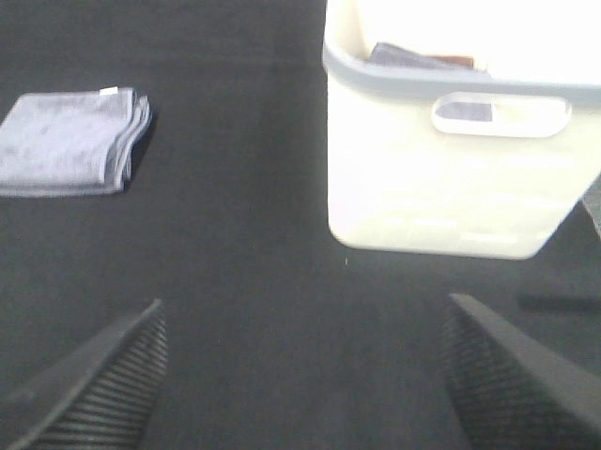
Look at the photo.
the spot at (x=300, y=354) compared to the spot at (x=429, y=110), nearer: spot at (x=429, y=110)
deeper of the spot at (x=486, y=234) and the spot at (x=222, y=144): spot at (x=222, y=144)
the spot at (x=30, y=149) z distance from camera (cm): 54.8
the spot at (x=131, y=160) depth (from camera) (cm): 56.6
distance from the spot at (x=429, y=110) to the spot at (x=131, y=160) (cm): 37.8
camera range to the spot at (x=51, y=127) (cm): 57.5
